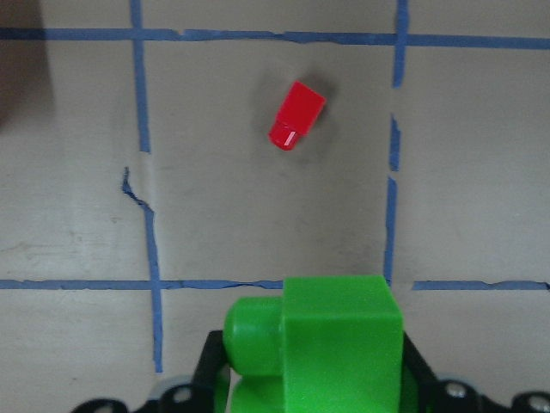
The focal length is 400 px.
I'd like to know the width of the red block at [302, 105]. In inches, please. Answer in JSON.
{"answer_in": 1.3}
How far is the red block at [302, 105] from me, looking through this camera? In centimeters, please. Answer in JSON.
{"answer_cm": 35.0}
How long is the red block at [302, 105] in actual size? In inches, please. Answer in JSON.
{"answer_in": 2.3}
